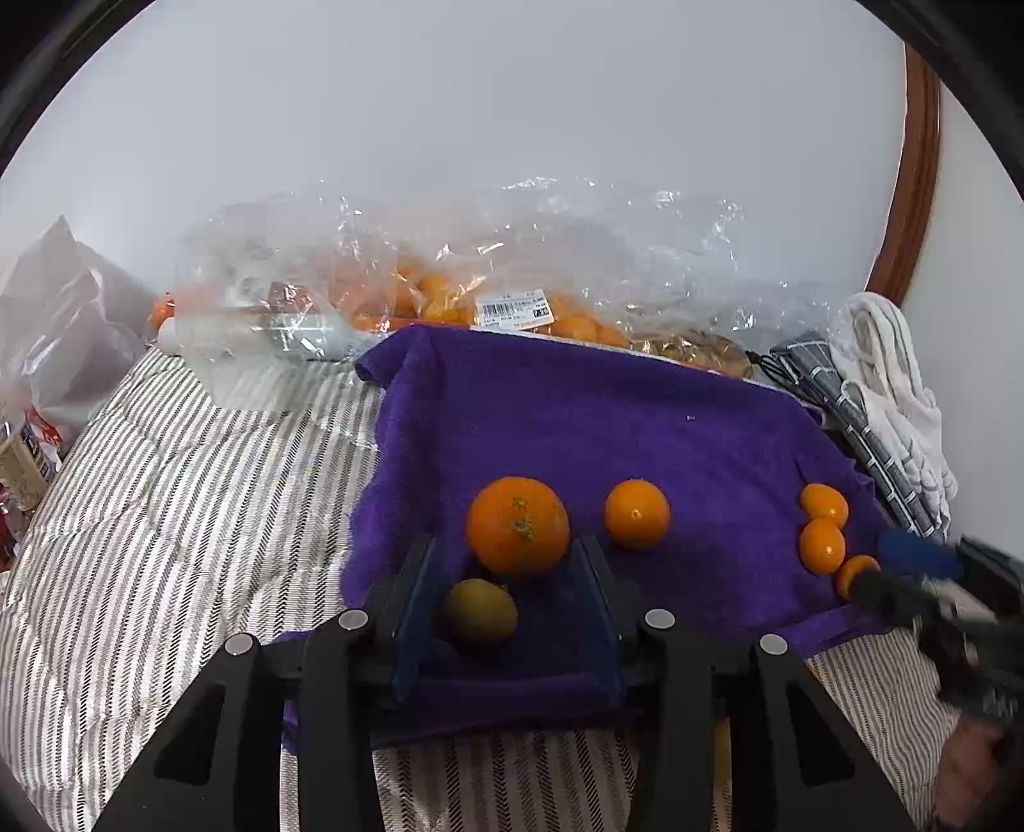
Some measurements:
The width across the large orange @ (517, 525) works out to 1.5 inches.
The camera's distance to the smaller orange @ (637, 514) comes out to 6.4 inches.
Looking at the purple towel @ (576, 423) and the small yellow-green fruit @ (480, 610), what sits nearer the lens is the small yellow-green fruit.
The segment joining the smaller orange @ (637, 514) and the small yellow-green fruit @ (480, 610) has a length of 3.2 inches.
